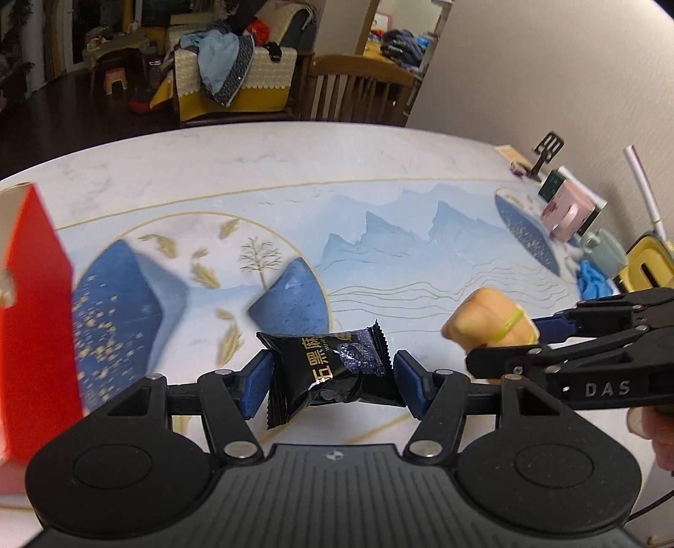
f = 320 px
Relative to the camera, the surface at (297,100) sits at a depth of 172.1 cm.
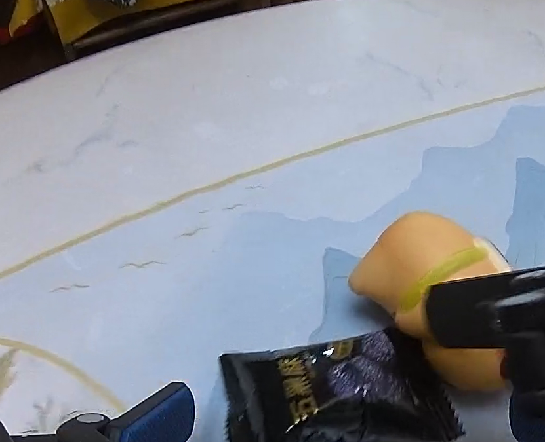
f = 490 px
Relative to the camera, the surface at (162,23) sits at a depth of 168.5 cm.
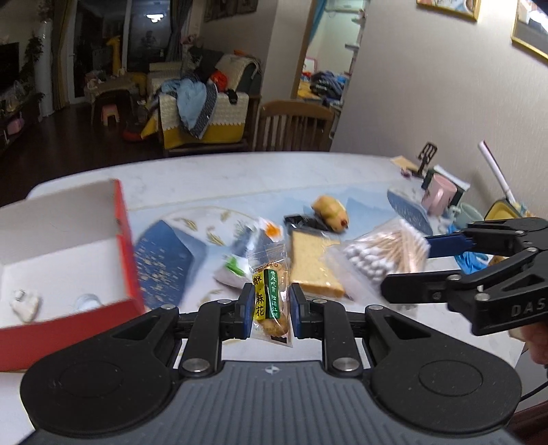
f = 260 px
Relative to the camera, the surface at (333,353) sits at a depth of 6.4 cm.
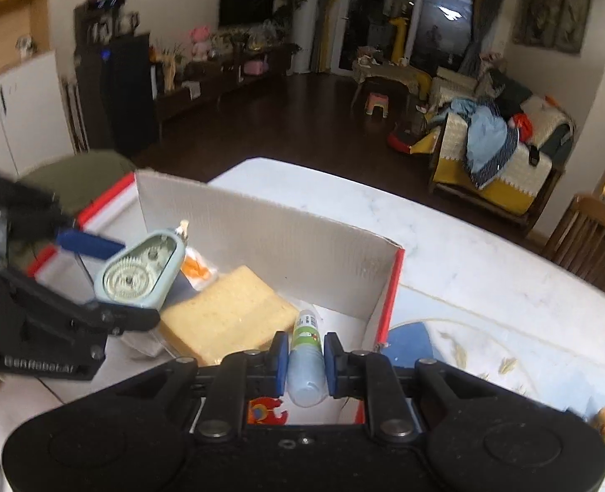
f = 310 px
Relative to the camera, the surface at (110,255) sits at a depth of 18.2 cm.
